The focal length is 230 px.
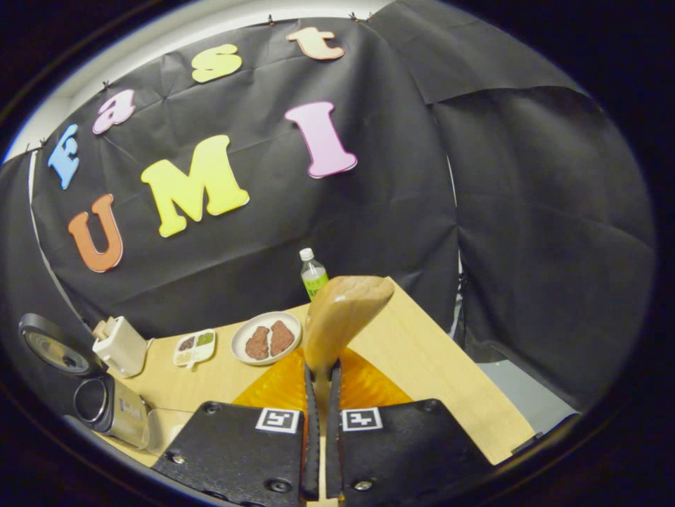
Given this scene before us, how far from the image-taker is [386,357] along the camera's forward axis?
41.0 centimetres

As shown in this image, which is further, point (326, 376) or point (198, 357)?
point (198, 357)

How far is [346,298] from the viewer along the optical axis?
0.295 ft

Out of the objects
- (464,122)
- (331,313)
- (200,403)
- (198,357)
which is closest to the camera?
(331,313)

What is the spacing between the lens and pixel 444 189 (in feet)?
2.565

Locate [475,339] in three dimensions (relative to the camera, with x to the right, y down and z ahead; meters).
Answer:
(0.735, 0.494, 0.937)

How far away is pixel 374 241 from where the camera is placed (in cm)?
80.8

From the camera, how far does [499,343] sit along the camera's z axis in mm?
786

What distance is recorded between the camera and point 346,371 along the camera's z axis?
0.106 metres

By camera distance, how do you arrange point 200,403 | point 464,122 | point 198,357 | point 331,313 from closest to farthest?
point 331,313 → point 200,403 → point 198,357 → point 464,122

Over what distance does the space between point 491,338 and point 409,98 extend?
4.115 ft

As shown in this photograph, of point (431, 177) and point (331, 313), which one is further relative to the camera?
point (431, 177)

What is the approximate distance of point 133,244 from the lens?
0.570m

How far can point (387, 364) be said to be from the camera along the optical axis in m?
0.391

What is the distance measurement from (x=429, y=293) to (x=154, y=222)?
116.1cm

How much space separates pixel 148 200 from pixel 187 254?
0.280 m

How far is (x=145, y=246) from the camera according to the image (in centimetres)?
59.2

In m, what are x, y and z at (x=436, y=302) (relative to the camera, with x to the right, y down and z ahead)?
(0.468, 0.255, 0.966)

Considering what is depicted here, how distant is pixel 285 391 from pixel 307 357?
0.026 m

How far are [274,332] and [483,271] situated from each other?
813mm

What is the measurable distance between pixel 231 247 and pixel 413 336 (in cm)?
62.0

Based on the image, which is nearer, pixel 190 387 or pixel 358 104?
pixel 190 387

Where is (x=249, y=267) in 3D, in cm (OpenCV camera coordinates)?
(-29.7, 5.5, 72.6)
